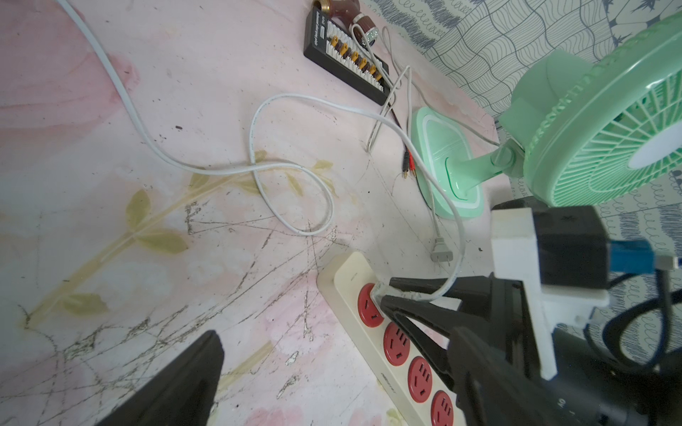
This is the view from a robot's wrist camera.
In this gripper-camera view, which is closer to the fingertips: the green fan at x=590, y=129 or the strip at x=345, y=279?
Answer: the strip
The gripper won't move. Which way, right or left in this image, does the white plug at x=382, y=295 have to travel to get in line with it?
Answer: left
In this photo, which way must the green fan at x=590, y=129 travel vertically to reach the white plug at x=382, y=295: up or down?
Answer: down
